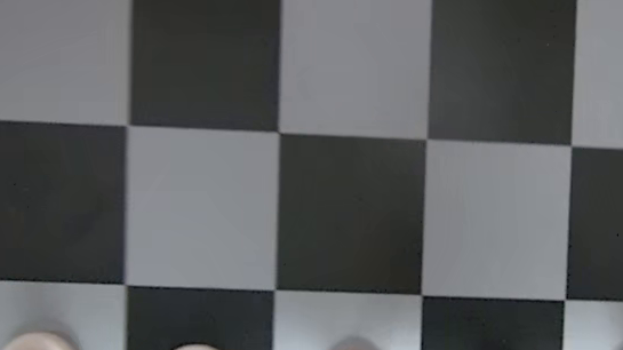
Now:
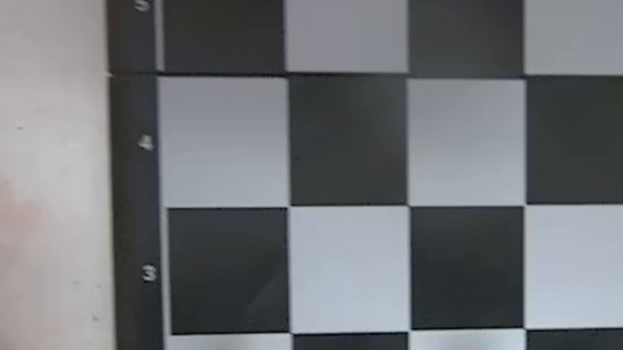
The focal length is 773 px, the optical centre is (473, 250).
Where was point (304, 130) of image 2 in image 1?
[151, 31]
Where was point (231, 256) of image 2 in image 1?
[55, 185]
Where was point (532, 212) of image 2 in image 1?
[435, 148]
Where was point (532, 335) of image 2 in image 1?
[430, 304]
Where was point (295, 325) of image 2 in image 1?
[131, 275]
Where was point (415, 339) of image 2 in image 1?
[282, 300]
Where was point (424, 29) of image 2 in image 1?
out of view
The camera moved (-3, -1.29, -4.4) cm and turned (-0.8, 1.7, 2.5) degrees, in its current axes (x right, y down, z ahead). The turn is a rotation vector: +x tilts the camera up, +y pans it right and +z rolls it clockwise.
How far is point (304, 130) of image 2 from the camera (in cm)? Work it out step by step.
Match in image 1: (151, 31)
Lens distortion: small, but non-square pixels can throw off triangulation
Depth ~ 20.5 cm
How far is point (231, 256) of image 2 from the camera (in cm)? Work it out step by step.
Match in image 1: (55, 185)
Lens distortion: small
With the camera's turn undone = (55, 185) rotated by (0.8, -1.7, -2.5) degrees = (22, 192)
Shift in x = 22 - 231 = -209 px
Pixels from centre = 22 - 473 = -451 px
Depth = (focal length * move right - pixels from centre * move ahead) / shift = (773 * (-3) - (-451) * (-4.4)) / (-209) = (-2319 - 1984.4) / (-209) = -4303.4 / (-209) = 20.6 cm
